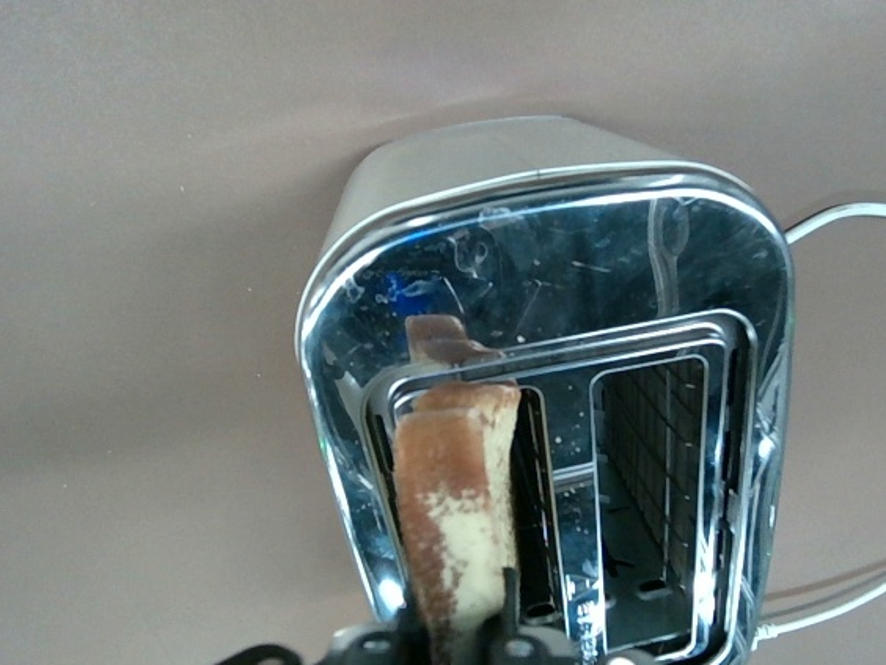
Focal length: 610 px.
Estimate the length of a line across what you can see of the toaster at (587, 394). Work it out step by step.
Real span: about 15.9 cm
Edge pixels: (295, 336), (784, 433)
Apparent span = sqrt((784 - 295)^2 + (433 - 336)^2) = 499 px
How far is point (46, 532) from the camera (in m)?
0.38
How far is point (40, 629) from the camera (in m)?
0.42
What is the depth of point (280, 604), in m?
0.44
